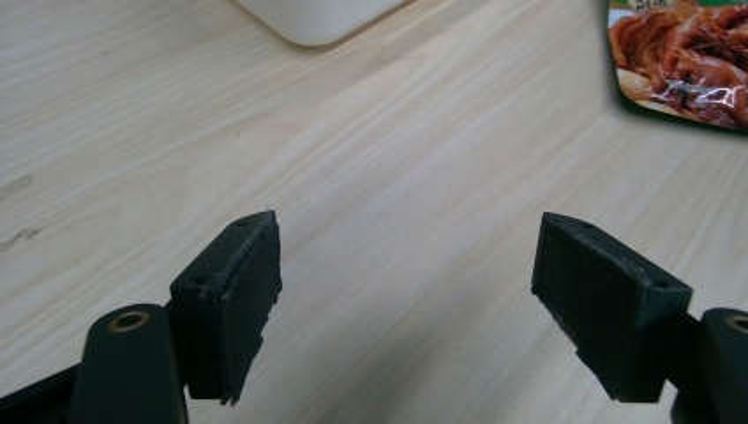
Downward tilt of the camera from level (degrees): 60
